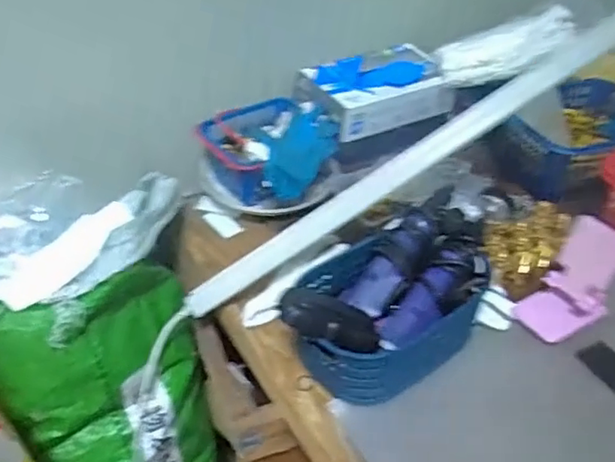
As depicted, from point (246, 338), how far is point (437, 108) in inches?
19.43

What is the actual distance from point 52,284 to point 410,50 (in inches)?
26.29

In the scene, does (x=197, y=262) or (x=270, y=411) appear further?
(x=197, y=262)

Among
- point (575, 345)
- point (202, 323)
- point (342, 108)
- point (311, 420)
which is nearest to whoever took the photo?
point (311, 420)

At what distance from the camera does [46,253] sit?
68.2 centimetres

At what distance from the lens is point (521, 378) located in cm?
67.7

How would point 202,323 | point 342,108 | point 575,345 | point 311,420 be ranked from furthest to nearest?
point 342,108, point 202,323, point 575,345, point 311,420

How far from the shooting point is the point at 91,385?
0.680 metres

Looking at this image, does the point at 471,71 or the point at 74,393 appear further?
the point at 471,71

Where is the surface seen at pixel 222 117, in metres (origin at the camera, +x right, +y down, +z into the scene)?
(-0.126, -0.169, 0.882)

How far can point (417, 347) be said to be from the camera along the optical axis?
23.28 inches

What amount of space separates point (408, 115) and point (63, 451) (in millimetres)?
664

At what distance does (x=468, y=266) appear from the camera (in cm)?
65.8

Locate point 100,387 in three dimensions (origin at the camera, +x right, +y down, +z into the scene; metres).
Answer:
(-0.238, 0.179, 0.685)

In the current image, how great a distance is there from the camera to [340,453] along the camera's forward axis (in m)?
0.590

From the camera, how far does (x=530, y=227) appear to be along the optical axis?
0.833 meters

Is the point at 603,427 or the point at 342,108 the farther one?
the point at 342,108

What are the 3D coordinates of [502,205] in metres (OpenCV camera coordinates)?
(0.233, -0.031, 0.711)

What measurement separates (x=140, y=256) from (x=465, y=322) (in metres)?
0.372

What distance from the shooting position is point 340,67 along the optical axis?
92.6 cm

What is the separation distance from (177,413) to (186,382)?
0.040 metres

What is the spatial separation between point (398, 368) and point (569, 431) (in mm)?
208

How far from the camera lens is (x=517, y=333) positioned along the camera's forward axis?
69.5cm
